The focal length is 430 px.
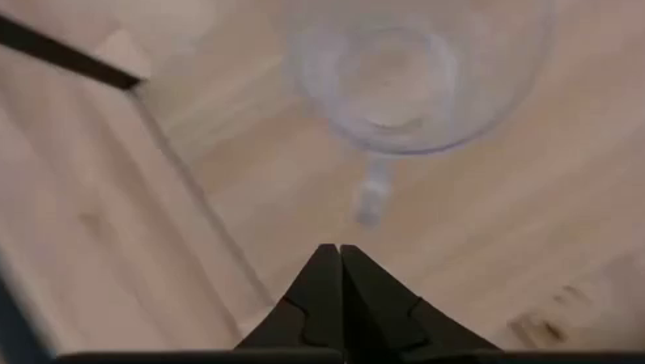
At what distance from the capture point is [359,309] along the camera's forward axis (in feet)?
0.264

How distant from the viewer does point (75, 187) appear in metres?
0.262

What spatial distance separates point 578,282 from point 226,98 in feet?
0.667

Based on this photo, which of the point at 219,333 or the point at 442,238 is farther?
the point at 219,333

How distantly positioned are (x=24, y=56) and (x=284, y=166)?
0.628ft

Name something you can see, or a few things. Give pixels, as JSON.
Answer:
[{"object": "clear glass cup", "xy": [412, 62]}]

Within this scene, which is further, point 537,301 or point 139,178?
point 139,178

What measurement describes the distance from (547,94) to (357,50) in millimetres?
96

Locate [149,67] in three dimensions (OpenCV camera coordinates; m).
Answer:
(-0.106, -0.070, 0.258)

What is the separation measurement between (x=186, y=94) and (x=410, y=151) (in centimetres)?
11.8

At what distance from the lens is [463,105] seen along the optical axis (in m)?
0.214

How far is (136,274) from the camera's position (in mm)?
259

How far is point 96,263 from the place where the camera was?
0.856 feet

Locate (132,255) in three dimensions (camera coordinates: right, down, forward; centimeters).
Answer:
(-11.8, 4.6, 26.0)

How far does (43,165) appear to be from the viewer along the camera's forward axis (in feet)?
0.863

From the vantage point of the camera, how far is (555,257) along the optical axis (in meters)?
0.217

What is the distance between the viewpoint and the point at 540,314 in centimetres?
24.5

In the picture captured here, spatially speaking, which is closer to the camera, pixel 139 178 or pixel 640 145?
pixel 640 145
